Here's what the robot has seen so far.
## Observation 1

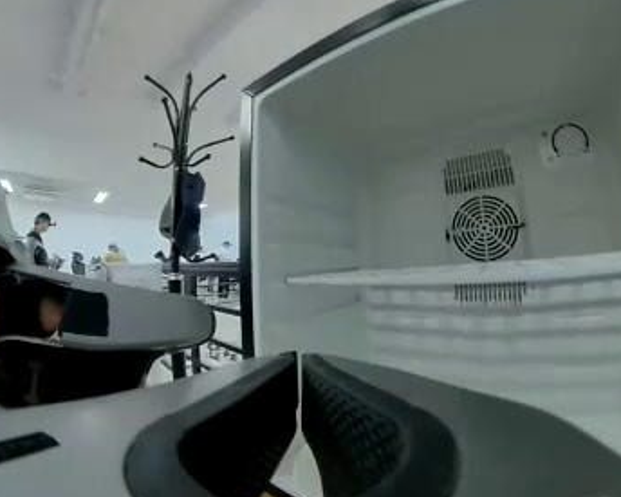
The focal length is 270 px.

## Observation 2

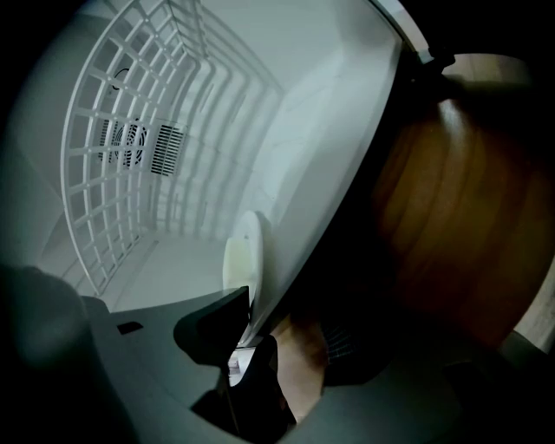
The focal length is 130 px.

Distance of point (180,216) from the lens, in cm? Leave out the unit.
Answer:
21.5
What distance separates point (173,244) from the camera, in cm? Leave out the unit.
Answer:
20.5
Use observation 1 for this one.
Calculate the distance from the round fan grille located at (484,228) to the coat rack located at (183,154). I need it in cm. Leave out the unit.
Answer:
118.0
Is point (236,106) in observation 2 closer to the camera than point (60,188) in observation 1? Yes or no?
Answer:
yes
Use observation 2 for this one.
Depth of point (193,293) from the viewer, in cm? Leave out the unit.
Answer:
15.9
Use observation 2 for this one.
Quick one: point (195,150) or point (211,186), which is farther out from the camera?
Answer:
point (211,186)
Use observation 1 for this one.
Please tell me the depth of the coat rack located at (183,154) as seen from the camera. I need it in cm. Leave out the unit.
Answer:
109.8
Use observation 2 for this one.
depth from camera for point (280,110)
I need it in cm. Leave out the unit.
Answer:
17.5
